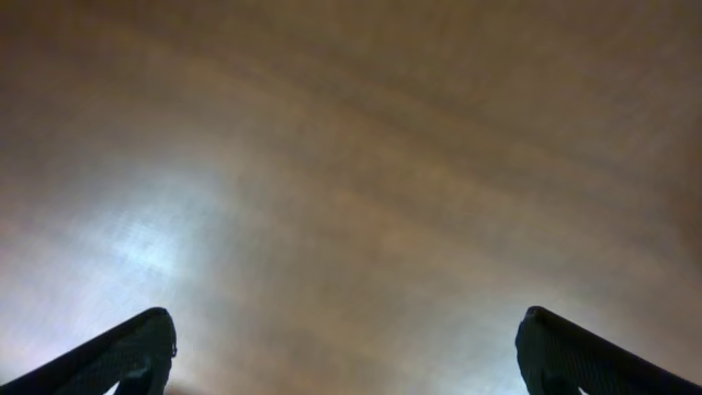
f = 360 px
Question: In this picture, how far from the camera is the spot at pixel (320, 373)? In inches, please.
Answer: 12.2

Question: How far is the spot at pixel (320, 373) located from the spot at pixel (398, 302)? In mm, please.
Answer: 100

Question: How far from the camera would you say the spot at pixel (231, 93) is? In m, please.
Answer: 0.261

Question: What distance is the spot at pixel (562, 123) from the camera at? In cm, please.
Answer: 23.2

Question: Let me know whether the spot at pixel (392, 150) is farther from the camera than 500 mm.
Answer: No

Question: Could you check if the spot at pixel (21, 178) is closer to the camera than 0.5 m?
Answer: Yes

